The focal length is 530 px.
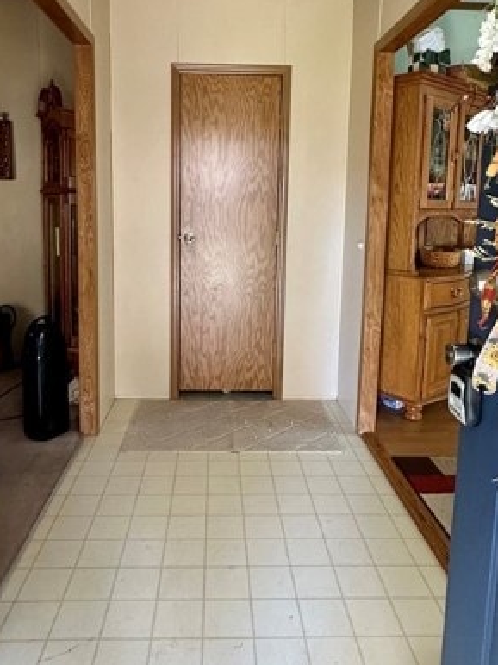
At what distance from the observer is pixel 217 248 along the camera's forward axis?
331 centimetres

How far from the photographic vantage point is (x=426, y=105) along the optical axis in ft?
9.27

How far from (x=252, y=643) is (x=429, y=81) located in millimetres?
2745

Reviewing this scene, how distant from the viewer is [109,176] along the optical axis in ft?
9.98

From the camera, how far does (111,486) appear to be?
8.36 ft

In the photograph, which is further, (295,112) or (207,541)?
(295,112)

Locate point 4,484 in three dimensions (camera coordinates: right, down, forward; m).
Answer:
(-1.14, 0.68, 2.51)

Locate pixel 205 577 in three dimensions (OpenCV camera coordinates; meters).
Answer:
(-0.16, 0.85, 2.01)

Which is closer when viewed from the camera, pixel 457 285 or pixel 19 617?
pixel 19 617

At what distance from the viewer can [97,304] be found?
2.90 metres

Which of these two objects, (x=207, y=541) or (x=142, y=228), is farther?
(x=142, y=228)

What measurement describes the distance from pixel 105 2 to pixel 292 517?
2883 millimetres

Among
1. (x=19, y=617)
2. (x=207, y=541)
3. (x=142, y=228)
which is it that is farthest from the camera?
(x=142, y=228)

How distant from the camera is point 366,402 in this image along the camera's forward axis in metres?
3.10

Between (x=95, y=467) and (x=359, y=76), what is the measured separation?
2587 millimetres

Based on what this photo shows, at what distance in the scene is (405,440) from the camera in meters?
3.09

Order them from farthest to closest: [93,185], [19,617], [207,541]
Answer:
[93,185]
[207,541]
[19,617]

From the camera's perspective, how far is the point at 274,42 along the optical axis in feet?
9.77

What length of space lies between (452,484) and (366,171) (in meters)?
1.67

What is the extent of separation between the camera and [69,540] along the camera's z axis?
2.18 metres

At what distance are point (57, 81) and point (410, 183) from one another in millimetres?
2471

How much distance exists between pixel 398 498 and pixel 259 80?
7.96 ft

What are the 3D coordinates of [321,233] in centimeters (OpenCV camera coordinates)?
(45, -66, 330)
